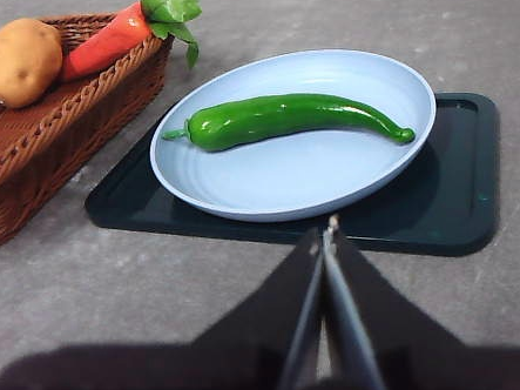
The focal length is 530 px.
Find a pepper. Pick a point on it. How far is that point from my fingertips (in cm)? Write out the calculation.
Where the fingertips would meet: pixel (328, 267), depth ≈ 12.3 cm
Pepper: pixel (285, 118), depth ≈ 38.0 cm
Ahead = object depth - fingertip depth = 38.0 - 12.3 = 25.7 cm
Right of the fingertips ≈ -2.8 cm
Down from the fingertips ≈ -4.6 cm
Total distance = √(ahead² + right² + down²) = √(25.7² + (-2.8)² + (-4.6)²) = 26.3 cm
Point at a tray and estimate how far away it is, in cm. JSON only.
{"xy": [456, 201], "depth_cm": 31.2}
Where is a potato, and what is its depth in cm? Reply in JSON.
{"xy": [20, 60], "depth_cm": 45.3}
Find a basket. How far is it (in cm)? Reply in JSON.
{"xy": [21, 155], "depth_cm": 31.9}
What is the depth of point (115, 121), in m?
0.43
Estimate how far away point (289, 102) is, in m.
0.38
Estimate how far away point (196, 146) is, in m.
0.39
